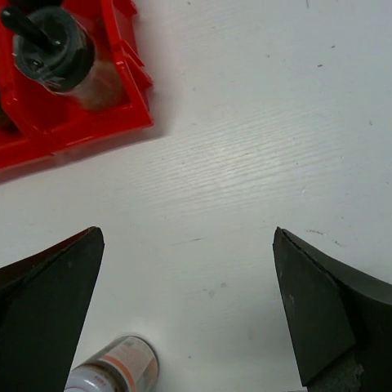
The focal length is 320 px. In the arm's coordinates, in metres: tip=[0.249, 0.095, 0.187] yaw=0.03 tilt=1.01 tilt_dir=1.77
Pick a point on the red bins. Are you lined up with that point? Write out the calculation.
Red bins: at (63, 135)
Spot straight below the gripper: (242, 234)
Error right in the picture ~ -0.171 m
Error up in the picture ~ 0.098 m
Picture right, in the arm's axes = (cos(yaw), sin(yaw)) = (cos(0.03), sin(0.03)) = (1.000, 0.030)
Picture up, in the arm's axes = (-sin(yaw), cos(yaw)) = (-0.030, 1.000)
Move = error right * picture right + error up * picture up = -0.171 * (1.000, 0.030) + 0.098 * (-0.030, 1.000) = (-0.174, 0.093) m
New position = tip + move = (0.249, 0.095) + (-0.174, 0.093) = (0.075, 0.188) m
Distance to move = sqrt((-0.174)**2 + 0.093**2) = 0.197 m
Lined up (within 0.02 m)? 0.197 >= 0.02, so no
